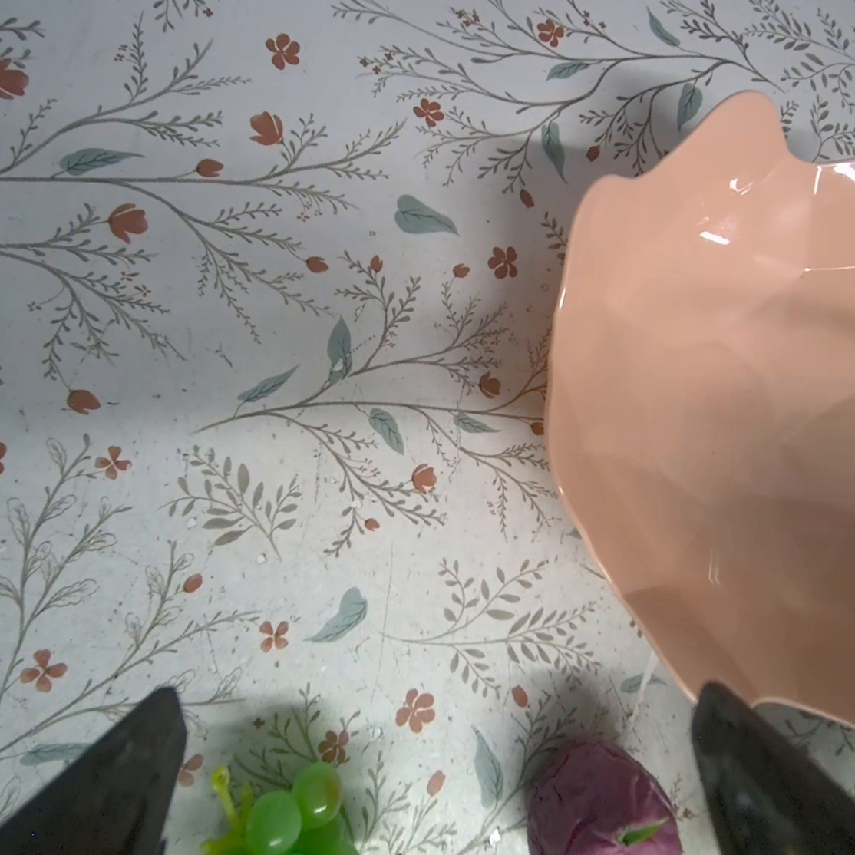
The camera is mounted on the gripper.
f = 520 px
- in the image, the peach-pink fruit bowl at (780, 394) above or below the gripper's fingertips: Above.
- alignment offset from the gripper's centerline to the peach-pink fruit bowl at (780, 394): 191 millimetres right; 28 millimetres down.
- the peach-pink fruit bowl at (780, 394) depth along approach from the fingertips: 194 millimetres.
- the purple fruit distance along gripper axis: 46 millimetres.
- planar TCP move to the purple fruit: 62 millimetres right; 120 millimetres down.
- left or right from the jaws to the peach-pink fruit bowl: Right.
